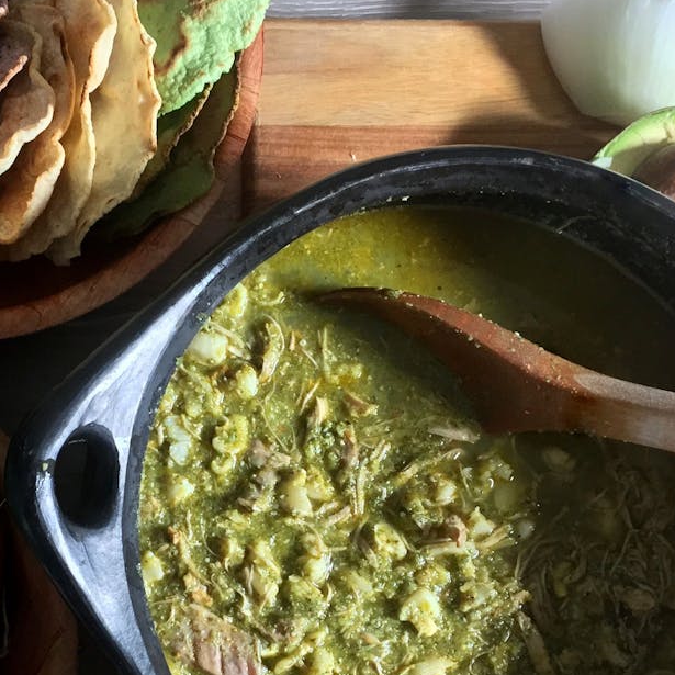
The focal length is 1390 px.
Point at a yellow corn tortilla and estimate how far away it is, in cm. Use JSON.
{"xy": [29, 166], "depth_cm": 44.3}
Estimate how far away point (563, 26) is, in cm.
51.1
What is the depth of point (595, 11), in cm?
50.7
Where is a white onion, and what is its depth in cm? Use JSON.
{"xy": [663, 52], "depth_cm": 50.4}
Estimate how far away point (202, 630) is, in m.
0.451
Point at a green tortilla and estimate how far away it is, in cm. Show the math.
Pixel: (180, 166)
Endpoints: (116, 238), (236, 75)
Apparent size = sqrt((236 - 116)^2 + (238 - 75)^2) = 202 px
Real size: about 6.8 cm
Distance from the camera = focal length * real size / apparent size = 1390 * 6.8 / 202 = 46.8 cm
